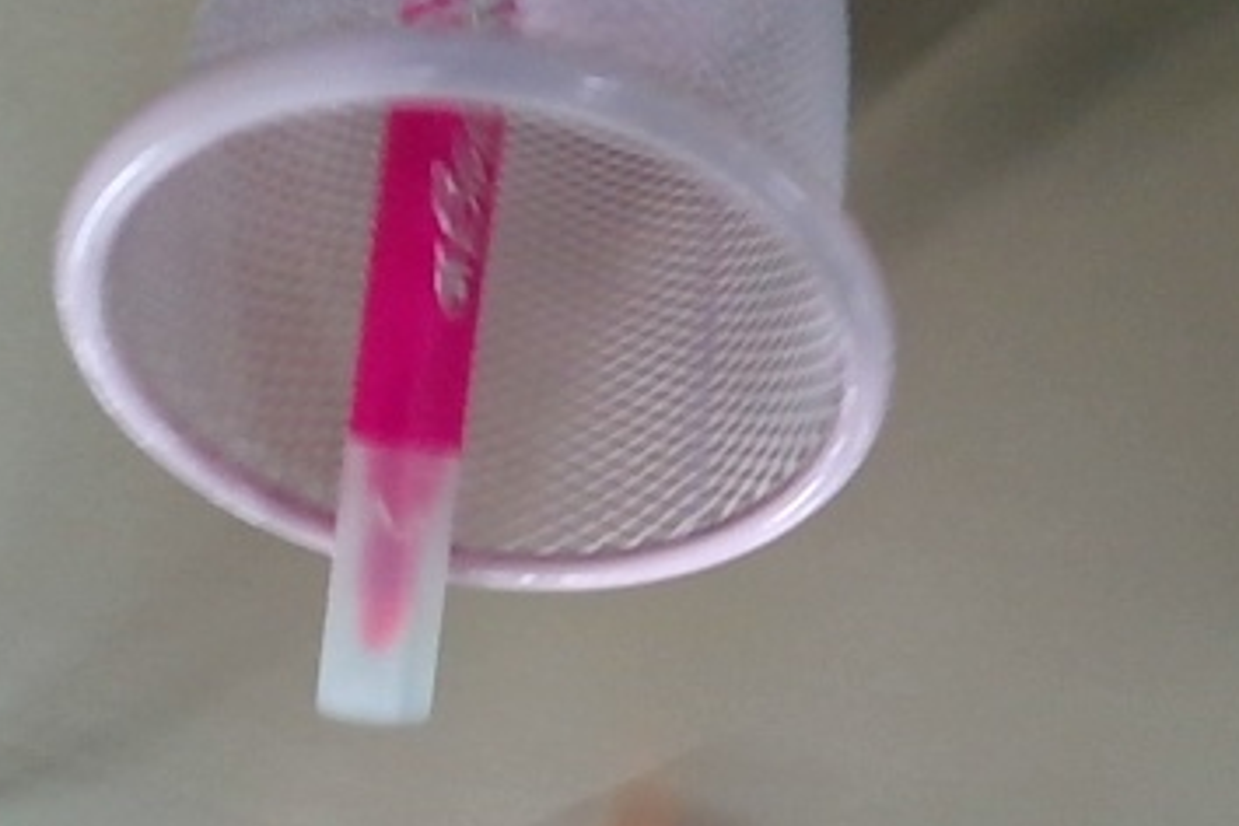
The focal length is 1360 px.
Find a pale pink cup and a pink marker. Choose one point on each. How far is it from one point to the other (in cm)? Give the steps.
Pale pink cup: pixel (698, 260), depth: about 18.9 cm
Pink marker: pixel (435, 225), depth: about 14.0 cm
Difference in the image plane: about 3.3 cm
Depth difference = 18.9 - 14.0 = 4.9 cm
Straight-line distance = sqrt(difference in the image plane^2 + depth difference^2) = sqrt(3.3^2 + 4.9^2) = 5.9 cm
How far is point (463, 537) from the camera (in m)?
0.184
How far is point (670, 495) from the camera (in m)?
0.178
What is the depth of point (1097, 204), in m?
0.236
